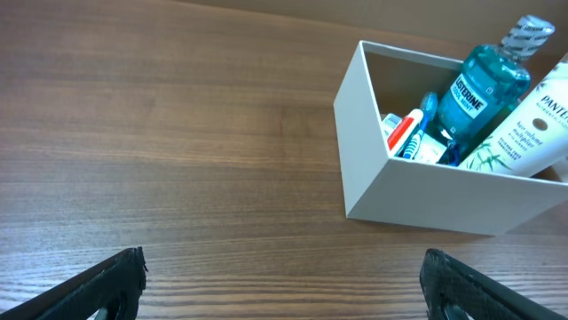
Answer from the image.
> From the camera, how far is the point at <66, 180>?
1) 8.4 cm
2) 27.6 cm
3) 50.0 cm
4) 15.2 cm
2
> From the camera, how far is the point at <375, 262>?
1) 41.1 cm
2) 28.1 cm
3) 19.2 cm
2
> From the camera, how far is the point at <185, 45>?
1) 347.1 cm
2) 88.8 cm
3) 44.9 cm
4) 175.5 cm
3
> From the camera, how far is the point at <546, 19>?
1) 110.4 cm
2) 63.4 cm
2
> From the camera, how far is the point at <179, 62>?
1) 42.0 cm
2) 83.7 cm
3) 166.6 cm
1
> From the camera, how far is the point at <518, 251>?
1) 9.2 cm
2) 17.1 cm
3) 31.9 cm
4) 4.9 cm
3
